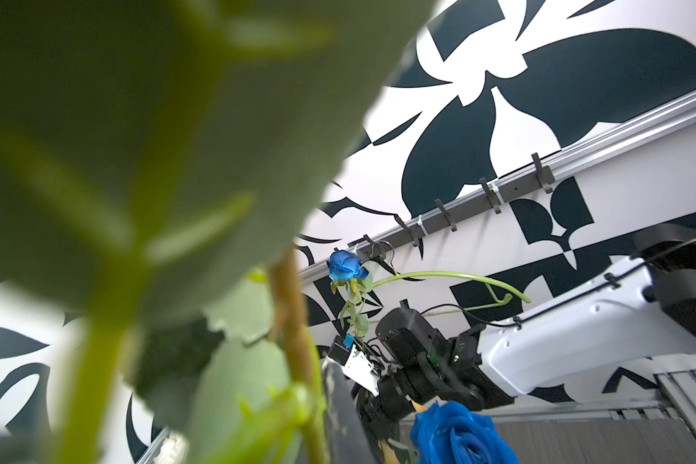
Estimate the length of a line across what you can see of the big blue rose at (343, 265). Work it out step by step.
Actual size ≈ 5.8 cm
Endpoints: (328, 267), (360, 263)
Size in the image = √((360 - 328)² + (267 - 263)²) = 32 px
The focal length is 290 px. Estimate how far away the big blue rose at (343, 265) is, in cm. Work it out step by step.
Distance from the camera = focal length × actual size / size in the image = 290 × 5.8 / 32 = 52.6 cm
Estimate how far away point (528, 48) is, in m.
0.427
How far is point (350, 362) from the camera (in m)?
0.444
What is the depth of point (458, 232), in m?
0.574
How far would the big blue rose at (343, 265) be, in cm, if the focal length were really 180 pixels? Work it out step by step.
Distance from the camera = focal length × actual size / size in the image = 180 × 5.8 / 32 = 32.6 cm
